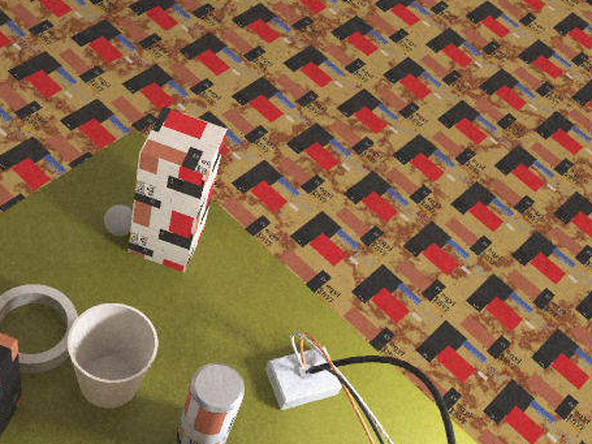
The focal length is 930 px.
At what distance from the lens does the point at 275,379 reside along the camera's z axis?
103.9 centimetres

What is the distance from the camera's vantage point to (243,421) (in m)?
1.026

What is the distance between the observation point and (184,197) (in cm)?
100.0

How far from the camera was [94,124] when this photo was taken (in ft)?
7.533

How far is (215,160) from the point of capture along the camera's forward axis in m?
1.001

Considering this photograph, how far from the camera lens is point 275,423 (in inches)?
40.64

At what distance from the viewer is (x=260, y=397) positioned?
3.433ft

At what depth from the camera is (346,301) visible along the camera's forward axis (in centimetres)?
216.0
